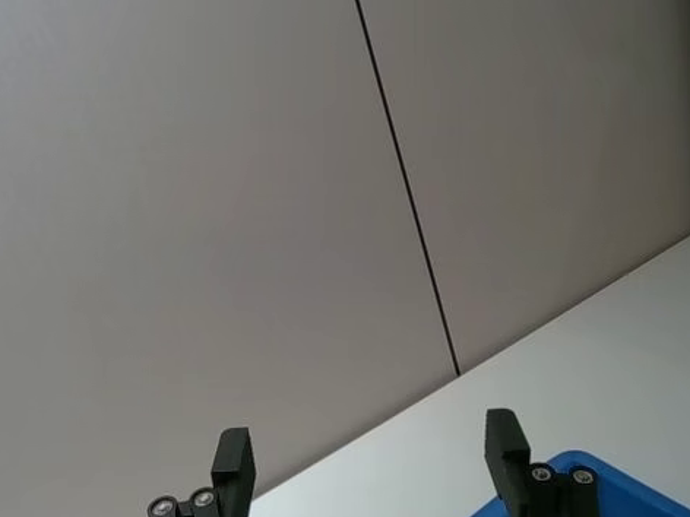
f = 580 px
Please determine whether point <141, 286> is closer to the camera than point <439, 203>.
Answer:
yes
